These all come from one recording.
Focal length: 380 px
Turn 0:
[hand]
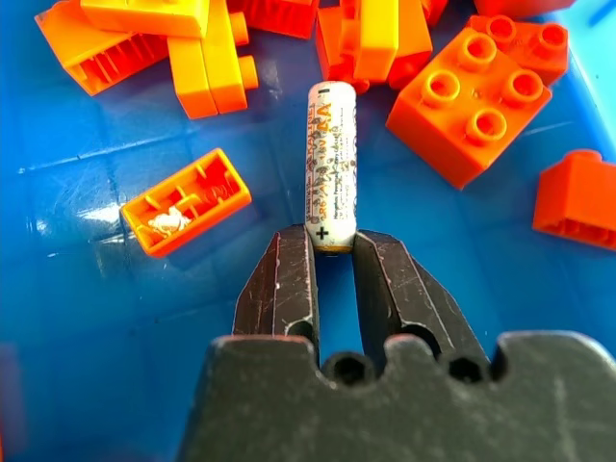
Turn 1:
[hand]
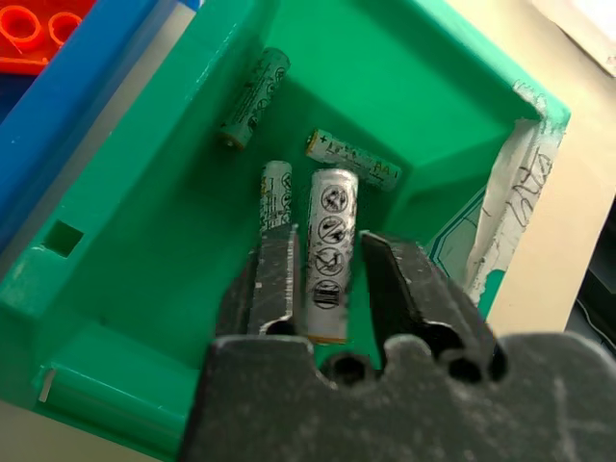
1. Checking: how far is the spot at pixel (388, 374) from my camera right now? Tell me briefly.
5.5 cm, roughly.
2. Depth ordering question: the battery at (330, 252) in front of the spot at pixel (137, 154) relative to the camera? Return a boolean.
False
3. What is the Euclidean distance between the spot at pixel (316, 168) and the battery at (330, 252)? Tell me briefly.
Somewhere around 8.0 cm.
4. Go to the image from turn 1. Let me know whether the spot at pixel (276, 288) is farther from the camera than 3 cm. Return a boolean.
True
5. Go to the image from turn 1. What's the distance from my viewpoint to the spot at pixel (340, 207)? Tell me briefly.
12.1 cm from the camera.
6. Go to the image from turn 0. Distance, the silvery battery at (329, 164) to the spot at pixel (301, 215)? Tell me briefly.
Best guess: 1.9 cm.
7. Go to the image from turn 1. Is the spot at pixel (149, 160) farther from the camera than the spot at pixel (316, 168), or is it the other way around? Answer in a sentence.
The spot at pixel (316, 168) is more distant.
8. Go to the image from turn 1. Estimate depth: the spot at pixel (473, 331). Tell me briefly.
Looks like 6.5 cm.
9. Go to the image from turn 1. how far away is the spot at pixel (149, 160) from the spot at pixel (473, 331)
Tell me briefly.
8.2 cm or so.
